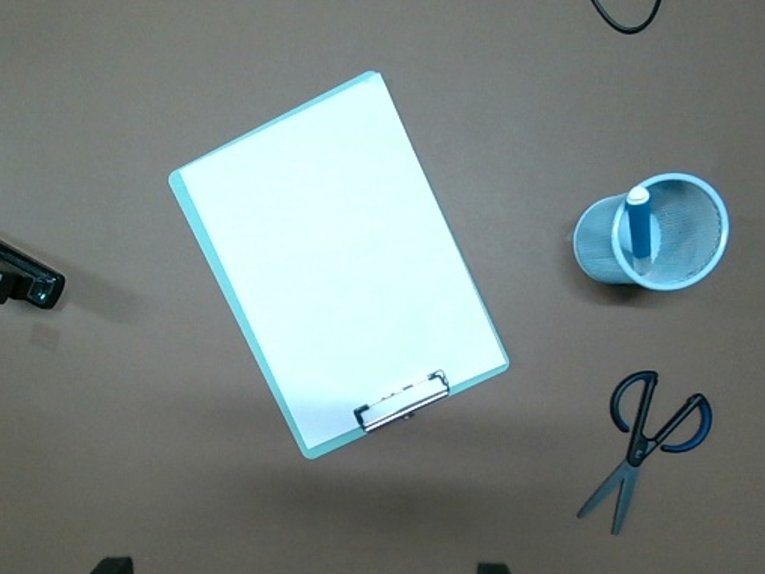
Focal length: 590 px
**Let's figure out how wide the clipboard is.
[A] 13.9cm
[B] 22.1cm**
[B] 22.1cm

